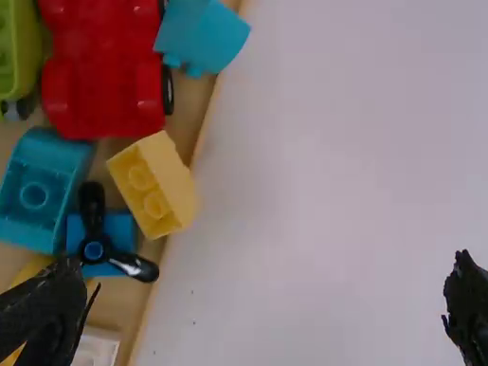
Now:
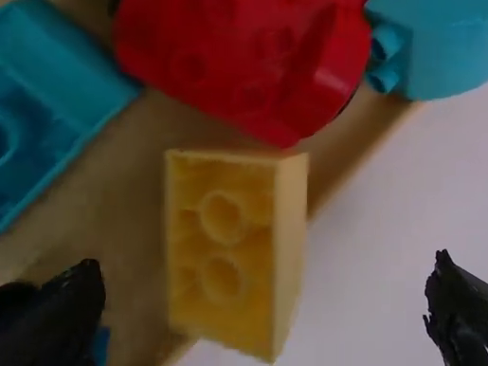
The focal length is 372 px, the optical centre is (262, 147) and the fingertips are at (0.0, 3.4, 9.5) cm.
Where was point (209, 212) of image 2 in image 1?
[134, 180]
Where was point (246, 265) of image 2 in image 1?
[157, 193]
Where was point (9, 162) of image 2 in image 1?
[49, 199]
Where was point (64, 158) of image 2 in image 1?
[67, 190]
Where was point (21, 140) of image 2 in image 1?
[49, 189]
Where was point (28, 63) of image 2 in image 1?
[34, 157]
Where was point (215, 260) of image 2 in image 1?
[148, 199]
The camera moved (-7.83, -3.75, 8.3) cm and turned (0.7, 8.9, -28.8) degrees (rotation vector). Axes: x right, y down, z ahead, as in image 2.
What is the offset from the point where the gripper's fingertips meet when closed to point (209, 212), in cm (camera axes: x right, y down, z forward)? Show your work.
Match in image 1: (134, 180)
Lens distortion: small
Corrected for the turn = (134, 180) rotated by (-0.7, -8.9, 28.8) degrees = (66, 102)
Shift in x = 66 - 209 = -143 px
Pixels from centre = 66 - 262 = -196 px
Depth = (focal length × move right - pixels from centre × move ahead) / shift = (372 × (-7.83) - (-196) × 8.3) / (-143) = (-2912.76 - (-1626.8)) / (-143) = -1285.96 / (-143) = 9.0 cm
Right of the camera = (x - centre x) × depth / focal length = (209 - 262) × 9.0 / 372 = -1.3 cm
Down from the camera = (y - centre y) × depth / focal length = (212 - 147) × 9.0 / 372 = 1.6 cm
Offset = (right, down, depth) - fingertips = (-1.3, 1.6, 9.0) - (0.0, 3.4, 9.5) = (-1.3, -1.8, -0.5) cm
Between the fingers? no
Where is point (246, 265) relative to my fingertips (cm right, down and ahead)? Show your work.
Match in image 1: (157, 193)
Lens distortion: small
Corrected for the turn = (157, 193) rotated by (-0.7, -8.9, 28.8) degrees = (82, 126)
Shift in x = 82 - 246 = -164 px
Pixels from centre = 82 - 262 = -180 px
Depth = (focal length × move right - pixels from centre × move ahead) / shift = (372 × (-7.83) - (-180) × 8.3) / (-164) = (-2912.76 - (-1494)) / (-164) = -1418.76 / (-164) = 8.7 cm
Right of the camera = (x - centre x) × depth / focal length = (246 - 262) × 8.7 / 372 = -0.4 cm
Down from the camera = (y - centre y) × depth / focal length = (265 - 147) × 8.7 / 372 = 2.8 cm
Offset = (right, down, depth) - fingertips = (-0.4, 2.8, 8.7) - (0.0, 3.4, 9.5) = (-0.4, -0.6, -0.8) cm
Between the fingers? yes
